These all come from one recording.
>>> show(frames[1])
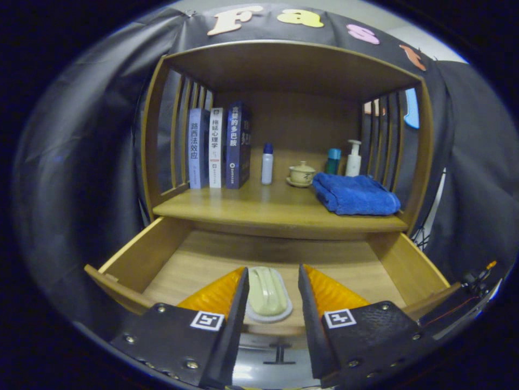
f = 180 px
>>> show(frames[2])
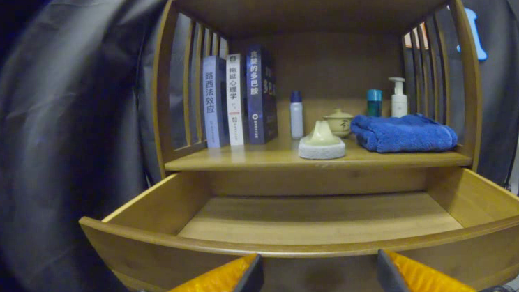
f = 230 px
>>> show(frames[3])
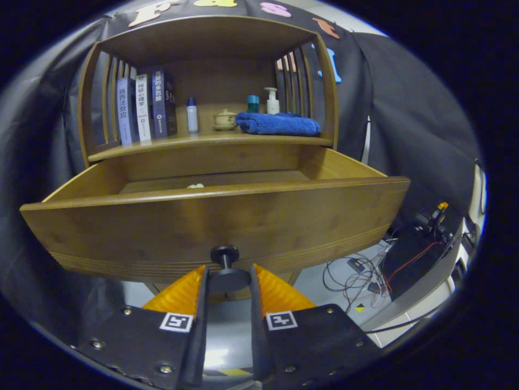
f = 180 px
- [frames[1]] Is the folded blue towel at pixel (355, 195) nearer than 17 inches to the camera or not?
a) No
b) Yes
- b
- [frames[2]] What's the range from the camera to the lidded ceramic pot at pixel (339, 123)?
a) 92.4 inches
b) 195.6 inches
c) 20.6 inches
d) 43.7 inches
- c
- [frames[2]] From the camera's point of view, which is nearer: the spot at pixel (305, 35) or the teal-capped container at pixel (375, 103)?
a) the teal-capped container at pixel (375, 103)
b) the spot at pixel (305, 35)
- a
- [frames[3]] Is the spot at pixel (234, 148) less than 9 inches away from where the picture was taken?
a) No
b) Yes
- a
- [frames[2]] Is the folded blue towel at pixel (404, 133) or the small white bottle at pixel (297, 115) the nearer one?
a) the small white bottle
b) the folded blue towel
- b
